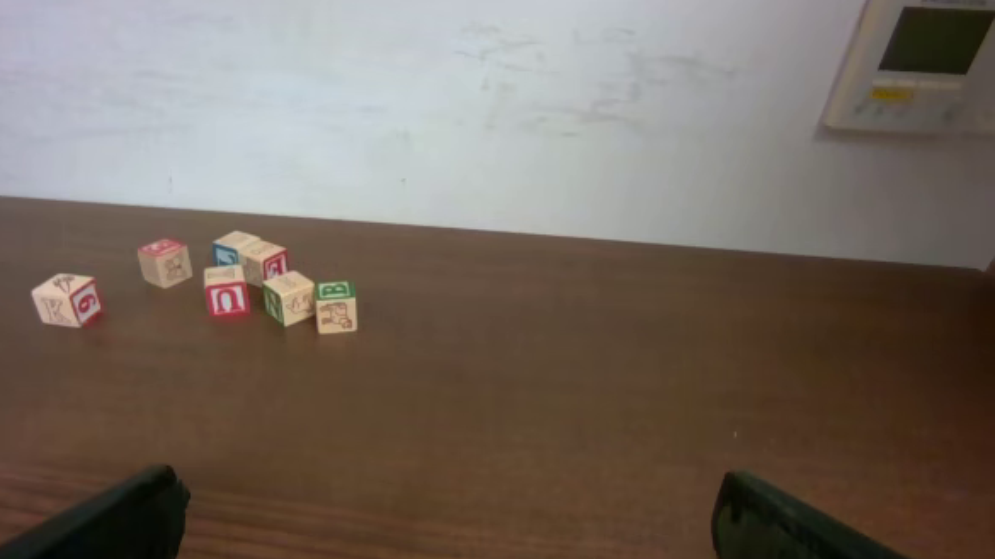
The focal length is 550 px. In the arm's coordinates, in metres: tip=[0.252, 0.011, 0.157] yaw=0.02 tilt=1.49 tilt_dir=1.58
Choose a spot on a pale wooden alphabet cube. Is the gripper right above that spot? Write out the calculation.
Pale wooden alphabet cube: pixel (67, 298)
Going straight down, the gripper lands: below the picture
Error right in the picture ~ -0.275 m
Error up in the picture ~ 0.286 m
Picture right, in the arm's axes = (cos(yaw), sin(yaw)) = (cos(0.02), sin(0.02)) = (1.000, 0.020)
Picture up, in the arm's axes = (-sin(yaw), cos(yaw)) = (-0.020, 1.000)
Move = error right * picture right + error up * picture up = -0.275 * (1.000, 0.020) + 0.286 * (-0.020, 1.000) = (-0.281, 0.280) m
Target = tip + move = (0.252, 0.011) + (-0.281, 0.280) = (-0.029, 0.291) m
Length of the move = sqrt((-0.281)**2 + 0.280**2) = 0.397 m
Lined up (within 0.02 m)? 0.397 >= 0.02, so no
